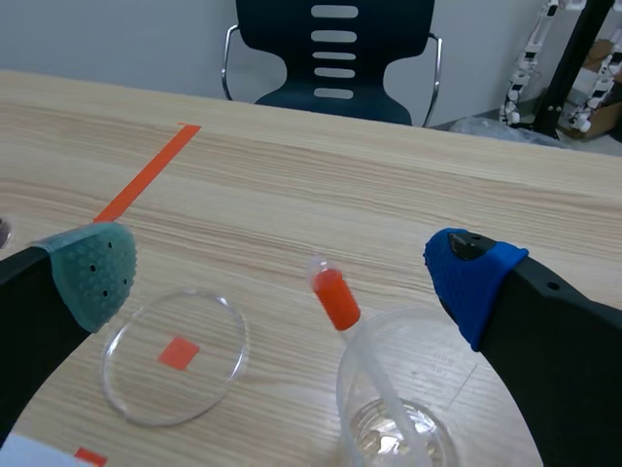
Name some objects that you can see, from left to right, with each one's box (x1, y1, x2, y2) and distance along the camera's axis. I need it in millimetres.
- red tape strip: [93, 125, 201, 222]; 361 mm
- clear petri dish: [101, 289, 247, 426]; 252 mm
- red tape strip: [158, 337, 200, 371]; 252 mm
- dark blue chair: [222, 0, 442, 126]; 978 mm
- dropper with red bulb: [307, 257, 432, 467]; 134 mm
- clear plastic cup: [336, 307, 478, 467]; 249 mm
- clear plastic bag: [449, 117, 570, 149]; 1588 mm

